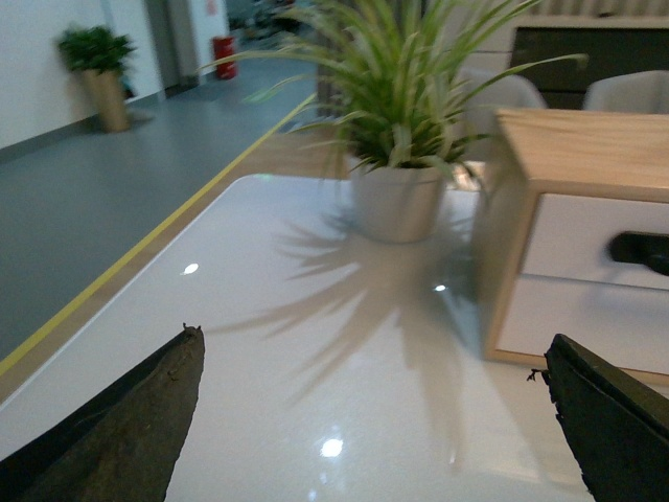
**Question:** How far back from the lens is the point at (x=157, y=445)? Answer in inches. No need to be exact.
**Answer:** It's 3 inches away.

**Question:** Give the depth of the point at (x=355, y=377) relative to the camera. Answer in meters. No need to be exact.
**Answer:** The point at (x=355, y=377) sits about 0.45 meters away.

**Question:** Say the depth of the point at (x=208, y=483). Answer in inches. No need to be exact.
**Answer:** Maybe 14 inches.

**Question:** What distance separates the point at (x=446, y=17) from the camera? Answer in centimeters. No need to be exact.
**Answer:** Estimated at 56 centimeters.

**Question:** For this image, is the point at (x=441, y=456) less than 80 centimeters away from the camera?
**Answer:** yes

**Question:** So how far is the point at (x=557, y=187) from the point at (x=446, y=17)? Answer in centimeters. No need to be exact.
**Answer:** It's about 35 centimeters.

